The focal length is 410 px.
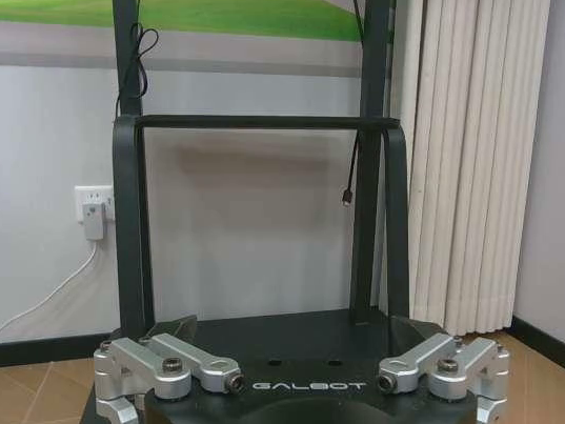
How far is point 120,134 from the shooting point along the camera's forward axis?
72.2 cm

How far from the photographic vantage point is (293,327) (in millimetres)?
1019

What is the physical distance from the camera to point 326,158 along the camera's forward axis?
3.523 ft

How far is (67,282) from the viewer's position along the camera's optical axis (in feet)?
3.168

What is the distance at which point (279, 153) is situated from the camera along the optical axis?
1038mm

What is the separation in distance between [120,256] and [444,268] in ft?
2.558

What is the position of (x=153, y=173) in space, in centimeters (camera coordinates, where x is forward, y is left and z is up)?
(97.1, 30.6, 9.1)

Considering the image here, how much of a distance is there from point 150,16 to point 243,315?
754 mm

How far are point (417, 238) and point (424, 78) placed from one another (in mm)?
375

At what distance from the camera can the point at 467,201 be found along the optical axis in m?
1.031

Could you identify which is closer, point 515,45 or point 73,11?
point 73,11

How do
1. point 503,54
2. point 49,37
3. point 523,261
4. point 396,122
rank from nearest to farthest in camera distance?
point 396,122 → point 49,37 → point 503,54 → point 523,261

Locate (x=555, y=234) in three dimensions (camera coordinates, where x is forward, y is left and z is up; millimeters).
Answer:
(1032, -683, -56)

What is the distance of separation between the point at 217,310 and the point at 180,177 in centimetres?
36.4

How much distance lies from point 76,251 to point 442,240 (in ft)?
2.928

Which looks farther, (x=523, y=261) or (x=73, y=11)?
(x=523, y=261)

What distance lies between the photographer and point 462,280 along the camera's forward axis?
1070 mm

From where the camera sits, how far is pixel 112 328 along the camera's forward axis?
3.326 feet

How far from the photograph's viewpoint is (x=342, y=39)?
1025 mm

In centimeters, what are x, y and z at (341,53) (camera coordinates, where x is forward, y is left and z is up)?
(103.1, -14.5, 39.1)

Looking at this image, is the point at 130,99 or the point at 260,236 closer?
the point at 130,99

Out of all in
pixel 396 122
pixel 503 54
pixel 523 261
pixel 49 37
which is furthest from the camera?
pixel 523 261

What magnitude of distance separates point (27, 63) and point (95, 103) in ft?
0.488
